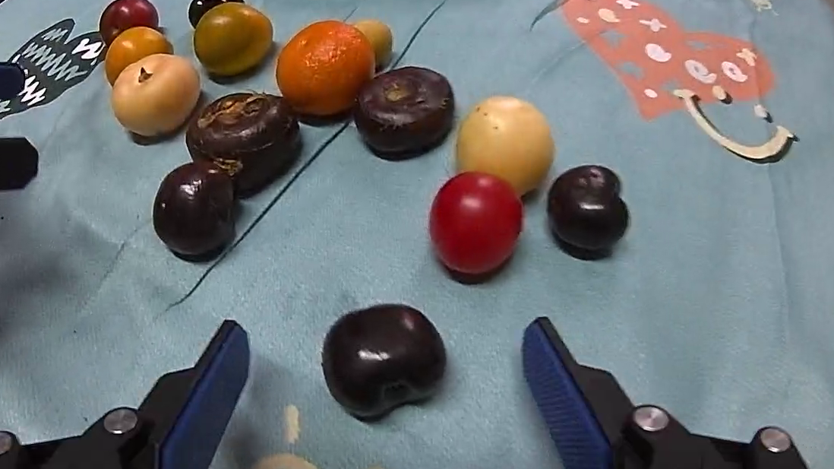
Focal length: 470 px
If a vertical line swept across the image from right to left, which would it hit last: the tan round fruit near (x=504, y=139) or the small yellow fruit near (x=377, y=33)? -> the small yellow fruit
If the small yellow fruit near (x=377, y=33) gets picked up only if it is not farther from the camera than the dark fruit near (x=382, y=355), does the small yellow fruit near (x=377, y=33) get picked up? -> no
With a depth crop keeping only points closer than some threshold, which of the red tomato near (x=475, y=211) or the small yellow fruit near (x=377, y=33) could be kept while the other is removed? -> the red tomato
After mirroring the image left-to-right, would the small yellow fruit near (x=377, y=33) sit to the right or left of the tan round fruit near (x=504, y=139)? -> right
